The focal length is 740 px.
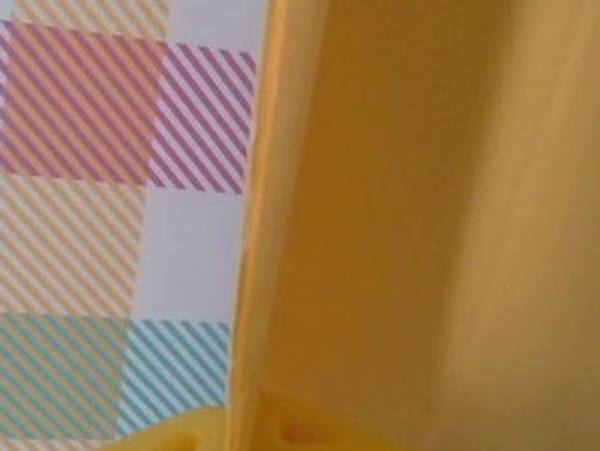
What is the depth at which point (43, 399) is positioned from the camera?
46.3 centimetres

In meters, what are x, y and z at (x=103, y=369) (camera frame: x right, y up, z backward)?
(-0.126, -0.092, -0.469)

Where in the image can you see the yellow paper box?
(578, 88)

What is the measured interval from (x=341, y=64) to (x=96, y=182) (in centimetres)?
33.9

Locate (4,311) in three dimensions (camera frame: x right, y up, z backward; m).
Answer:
(-0.180, -0.053, -0.438)

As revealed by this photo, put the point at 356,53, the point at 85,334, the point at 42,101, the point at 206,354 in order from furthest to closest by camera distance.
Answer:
1. the point at 206,354
2. the point at 85,334
3. the point at 42,101
4. the point at 356,53

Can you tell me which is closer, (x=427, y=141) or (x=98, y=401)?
(x=427, y=141)

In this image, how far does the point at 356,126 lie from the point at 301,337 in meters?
0.035

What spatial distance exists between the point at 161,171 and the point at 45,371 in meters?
0.147

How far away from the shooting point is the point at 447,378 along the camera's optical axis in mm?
121

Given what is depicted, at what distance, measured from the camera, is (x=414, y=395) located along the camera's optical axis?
121 mm

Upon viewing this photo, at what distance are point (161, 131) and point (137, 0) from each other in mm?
78

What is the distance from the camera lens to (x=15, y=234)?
0.426m

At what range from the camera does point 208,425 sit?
88 millimetres

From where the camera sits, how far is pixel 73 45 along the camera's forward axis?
0.402m

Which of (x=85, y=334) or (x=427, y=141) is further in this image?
(x=85, y=334)

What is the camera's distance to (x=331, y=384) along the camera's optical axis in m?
0.122

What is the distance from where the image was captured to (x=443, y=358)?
0.121m
